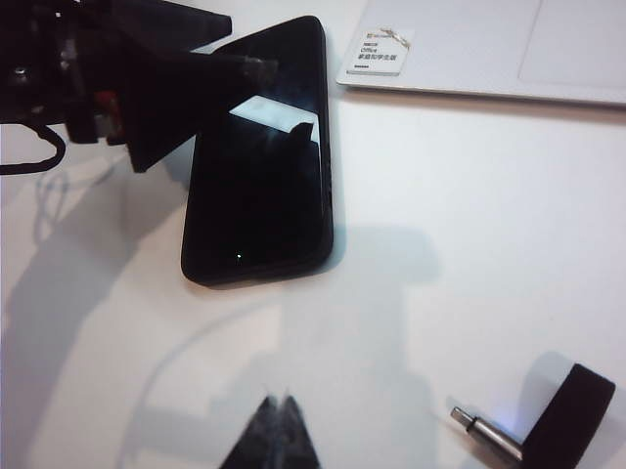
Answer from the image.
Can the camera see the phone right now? Yes
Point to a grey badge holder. Grey badge holder not found
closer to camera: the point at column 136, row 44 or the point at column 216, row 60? point at column 136, row 44
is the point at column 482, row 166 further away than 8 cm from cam Yes
